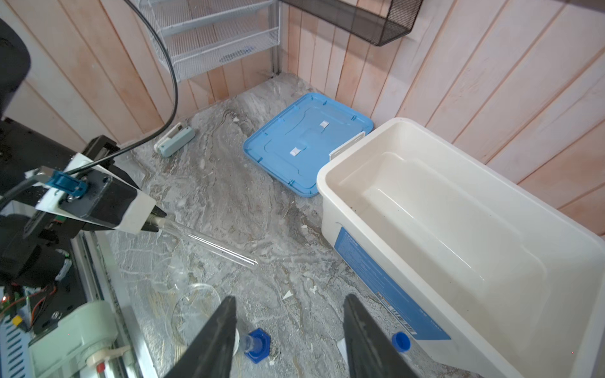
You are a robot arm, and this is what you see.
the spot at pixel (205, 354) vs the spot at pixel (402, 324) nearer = The spot at pixel (205, 354).
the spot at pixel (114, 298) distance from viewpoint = 38.1 centimeters.
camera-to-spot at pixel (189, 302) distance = 37.4 centimeters.
